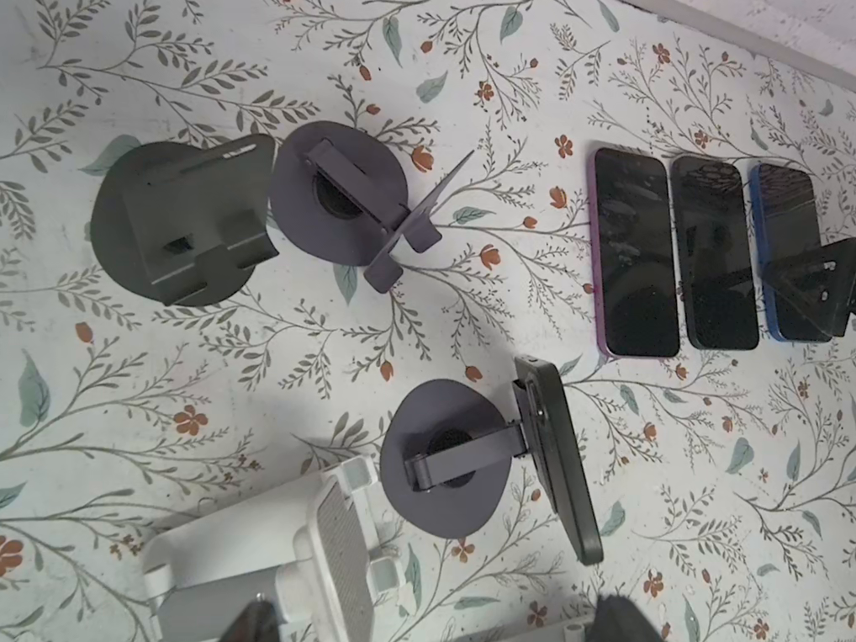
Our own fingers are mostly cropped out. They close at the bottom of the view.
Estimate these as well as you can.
Q1. To center the gripper on the white folding phone stand at <304, 542>, go left or right?
A1. left

Q2. find the forward offset of the white folding phone stand at <304, 542> from the fingertips along the gripper's axis
Use centimetres.
A2. 9.6

